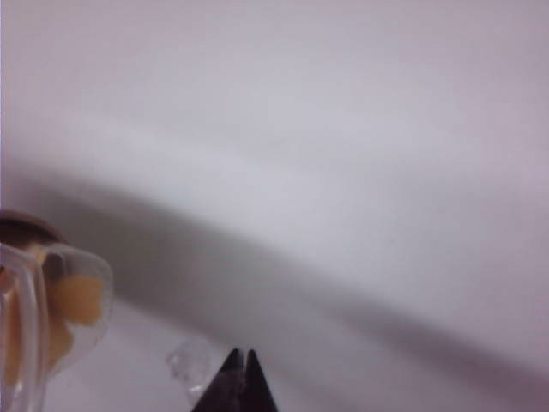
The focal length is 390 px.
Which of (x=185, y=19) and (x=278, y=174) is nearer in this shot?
(x=278, y=174)

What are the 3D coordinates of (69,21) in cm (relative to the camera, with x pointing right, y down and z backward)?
(-16.4, -14.2, -30.4)

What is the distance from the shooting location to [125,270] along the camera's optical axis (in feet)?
0.85

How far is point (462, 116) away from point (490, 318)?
93 millimetres

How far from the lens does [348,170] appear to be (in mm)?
206

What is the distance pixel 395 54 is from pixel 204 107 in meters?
0.12

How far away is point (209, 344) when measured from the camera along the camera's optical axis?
0.23 meters

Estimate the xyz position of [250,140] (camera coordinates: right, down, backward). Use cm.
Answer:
(-1.7, -3.8, -23.1)

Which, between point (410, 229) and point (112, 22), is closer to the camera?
point (410, 229)

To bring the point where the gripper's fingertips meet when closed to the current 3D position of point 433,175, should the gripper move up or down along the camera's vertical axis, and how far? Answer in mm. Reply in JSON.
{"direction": "up", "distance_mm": 51}

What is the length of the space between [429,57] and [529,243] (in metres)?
0.10

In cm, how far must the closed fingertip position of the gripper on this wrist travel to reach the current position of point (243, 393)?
1.3

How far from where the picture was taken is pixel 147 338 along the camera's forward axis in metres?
0.24

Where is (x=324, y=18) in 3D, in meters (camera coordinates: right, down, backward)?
(0.025, -0.104, -0.220)

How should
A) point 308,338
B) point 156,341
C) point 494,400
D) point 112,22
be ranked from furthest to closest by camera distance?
point 112,22 → point 156,341 → point 308,338 → point 494,400

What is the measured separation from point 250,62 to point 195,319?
158 mm

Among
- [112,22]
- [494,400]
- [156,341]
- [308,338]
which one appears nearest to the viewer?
[494,400]

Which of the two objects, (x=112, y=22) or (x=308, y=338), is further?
(x=112, y=22)

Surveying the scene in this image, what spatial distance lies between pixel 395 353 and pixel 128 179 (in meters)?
0.20

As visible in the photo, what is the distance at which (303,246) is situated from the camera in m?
0.21

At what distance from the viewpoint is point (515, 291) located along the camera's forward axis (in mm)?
170

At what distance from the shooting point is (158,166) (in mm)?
256

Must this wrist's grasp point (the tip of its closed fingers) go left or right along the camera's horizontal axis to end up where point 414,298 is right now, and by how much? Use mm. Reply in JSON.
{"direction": "right", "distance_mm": 73}

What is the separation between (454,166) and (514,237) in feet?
0.13

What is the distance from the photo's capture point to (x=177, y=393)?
232 mm

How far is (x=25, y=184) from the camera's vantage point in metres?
0.31

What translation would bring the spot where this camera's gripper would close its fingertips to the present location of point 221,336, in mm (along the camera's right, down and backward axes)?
(-24, 39, -129)
